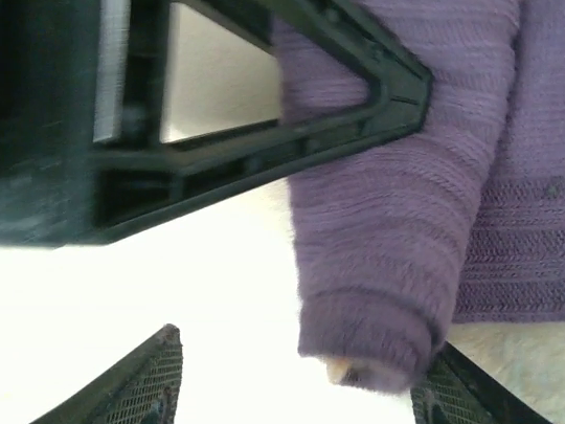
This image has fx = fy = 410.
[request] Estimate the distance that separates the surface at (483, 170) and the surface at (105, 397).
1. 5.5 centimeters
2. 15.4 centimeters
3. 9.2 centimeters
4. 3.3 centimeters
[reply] 3
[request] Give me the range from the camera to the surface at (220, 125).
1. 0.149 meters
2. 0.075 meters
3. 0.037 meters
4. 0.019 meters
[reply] 1
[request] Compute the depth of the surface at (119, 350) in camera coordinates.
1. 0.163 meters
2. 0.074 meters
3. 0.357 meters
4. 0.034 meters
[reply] 1
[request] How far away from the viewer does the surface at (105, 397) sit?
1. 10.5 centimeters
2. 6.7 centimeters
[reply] 2
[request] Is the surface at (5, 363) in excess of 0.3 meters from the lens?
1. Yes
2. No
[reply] 2
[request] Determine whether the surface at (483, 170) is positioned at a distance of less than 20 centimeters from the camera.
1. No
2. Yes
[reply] 2
